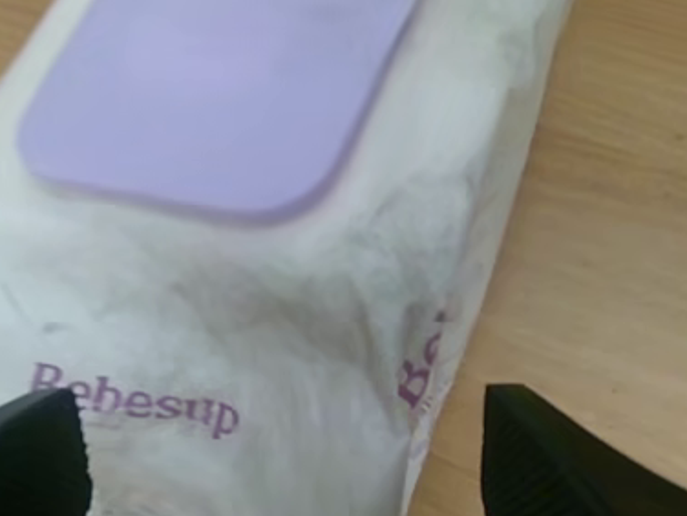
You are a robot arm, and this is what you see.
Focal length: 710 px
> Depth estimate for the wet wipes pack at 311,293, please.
0.124 m.
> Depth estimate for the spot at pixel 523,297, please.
0.192 m.
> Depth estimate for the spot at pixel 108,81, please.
0.142 m.
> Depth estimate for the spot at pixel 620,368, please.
0.180 m.
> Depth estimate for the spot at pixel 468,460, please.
0.173 m.
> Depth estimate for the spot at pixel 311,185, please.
0.124 m.
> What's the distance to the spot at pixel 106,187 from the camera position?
0.131 m.
